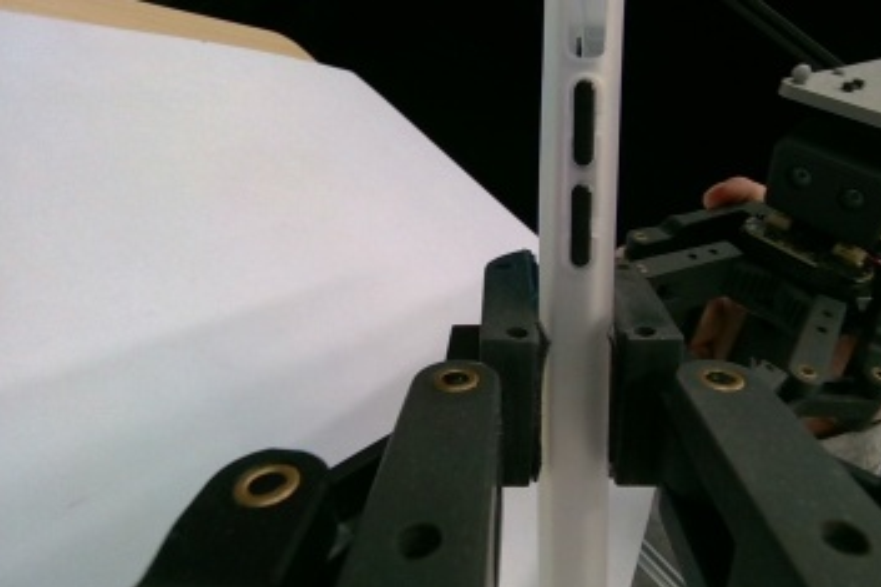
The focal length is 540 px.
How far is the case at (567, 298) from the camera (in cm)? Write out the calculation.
Physical span ≈ 1.2 cm
Edge pixels: (540, 298), (612, 300)
Span in pixels = √((612 - 540)² + (300 - 298)²) = 72 px
Distance = focal length · physical span / span in pixels = 540 · 1.2 / 72 = 9.0 cm
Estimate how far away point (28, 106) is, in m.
0.284
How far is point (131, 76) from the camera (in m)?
0.356
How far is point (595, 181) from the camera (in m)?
0.083
